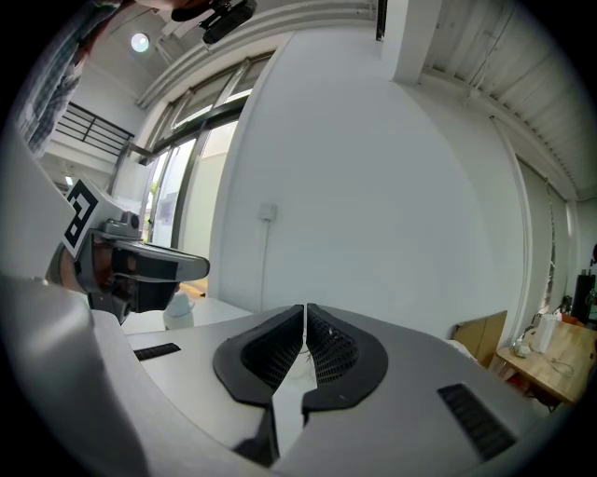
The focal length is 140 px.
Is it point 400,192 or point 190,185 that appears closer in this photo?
point 400,192

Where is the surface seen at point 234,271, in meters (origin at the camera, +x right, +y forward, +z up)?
(-0.386, 0.726, -0.189)

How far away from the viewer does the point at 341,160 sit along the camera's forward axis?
65.1 cm

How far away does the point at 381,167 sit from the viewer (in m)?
0.610

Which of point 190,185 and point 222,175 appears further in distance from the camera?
point 190,185

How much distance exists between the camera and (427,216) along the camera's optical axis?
0.552 m

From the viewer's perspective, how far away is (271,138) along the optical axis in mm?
743

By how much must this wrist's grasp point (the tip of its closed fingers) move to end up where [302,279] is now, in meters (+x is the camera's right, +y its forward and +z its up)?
(0.000, 0.543, -0.147)

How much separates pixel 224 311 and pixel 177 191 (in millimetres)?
1640

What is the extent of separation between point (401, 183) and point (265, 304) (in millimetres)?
917

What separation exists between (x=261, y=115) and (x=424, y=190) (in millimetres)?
1117

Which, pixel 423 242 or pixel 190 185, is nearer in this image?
pixel 423 242

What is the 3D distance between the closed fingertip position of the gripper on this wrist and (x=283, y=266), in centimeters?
58.3

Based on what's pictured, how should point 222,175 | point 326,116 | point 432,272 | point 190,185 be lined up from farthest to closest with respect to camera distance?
point 190,185 > point 222,175 > point 326,116 > point 432,272

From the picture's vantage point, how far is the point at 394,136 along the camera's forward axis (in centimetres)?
60.2

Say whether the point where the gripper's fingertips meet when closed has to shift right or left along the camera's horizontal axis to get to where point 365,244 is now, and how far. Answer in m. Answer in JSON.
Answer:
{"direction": "right", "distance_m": 0.281}

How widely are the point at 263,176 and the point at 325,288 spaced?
2.189ft

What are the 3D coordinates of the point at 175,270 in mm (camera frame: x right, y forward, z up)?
(-133, 115, -34)

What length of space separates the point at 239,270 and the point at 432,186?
1115mm

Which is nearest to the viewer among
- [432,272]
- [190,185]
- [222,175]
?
[432,272]

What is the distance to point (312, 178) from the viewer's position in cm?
67.4

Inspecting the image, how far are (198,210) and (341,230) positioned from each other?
1413 mm

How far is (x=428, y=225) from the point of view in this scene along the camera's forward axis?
549 millimetres

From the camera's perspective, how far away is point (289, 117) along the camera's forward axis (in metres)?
0.732

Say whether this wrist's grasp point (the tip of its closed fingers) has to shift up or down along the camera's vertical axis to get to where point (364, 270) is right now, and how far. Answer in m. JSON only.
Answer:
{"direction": "down", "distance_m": 0.096}

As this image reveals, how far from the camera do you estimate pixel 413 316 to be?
0.530m

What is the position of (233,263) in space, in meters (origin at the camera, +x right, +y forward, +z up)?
(-0.393, 0.732, -0.143)
